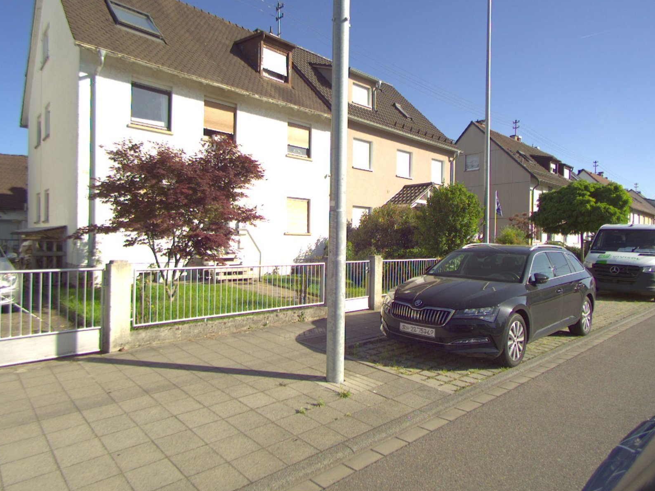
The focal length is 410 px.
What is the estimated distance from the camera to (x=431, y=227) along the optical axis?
11.2m

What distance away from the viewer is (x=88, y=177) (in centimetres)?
1012

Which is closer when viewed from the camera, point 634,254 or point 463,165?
point 634,254

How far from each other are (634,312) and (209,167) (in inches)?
391

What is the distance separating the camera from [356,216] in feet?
56.5

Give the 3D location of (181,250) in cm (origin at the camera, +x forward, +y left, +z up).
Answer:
(740, 270, -9)

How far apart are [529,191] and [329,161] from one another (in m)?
20.2

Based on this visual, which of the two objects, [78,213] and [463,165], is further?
[463,165]

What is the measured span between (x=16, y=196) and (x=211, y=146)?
1874cm

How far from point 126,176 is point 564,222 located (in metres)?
23.4

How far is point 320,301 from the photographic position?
7773mm

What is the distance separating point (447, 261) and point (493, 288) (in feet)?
5.56

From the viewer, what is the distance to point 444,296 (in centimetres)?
519

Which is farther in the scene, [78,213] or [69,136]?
[69,136]

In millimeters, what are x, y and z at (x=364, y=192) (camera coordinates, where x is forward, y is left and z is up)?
(17349, -1530, 2157)

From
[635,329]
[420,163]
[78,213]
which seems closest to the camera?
[635,329]

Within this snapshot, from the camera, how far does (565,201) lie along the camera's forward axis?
21584 millimetres

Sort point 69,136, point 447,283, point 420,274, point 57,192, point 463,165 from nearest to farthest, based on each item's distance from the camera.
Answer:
point 447,283
point 420,274
point 69,136
point 57,192
point 463,165

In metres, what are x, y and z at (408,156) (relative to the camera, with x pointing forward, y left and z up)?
(19.63, -3.79, 4.05)

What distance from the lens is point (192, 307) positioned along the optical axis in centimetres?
739

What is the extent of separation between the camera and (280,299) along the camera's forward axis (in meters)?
8.61

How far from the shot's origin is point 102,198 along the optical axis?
325 inches

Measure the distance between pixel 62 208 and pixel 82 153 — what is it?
2.27 meters
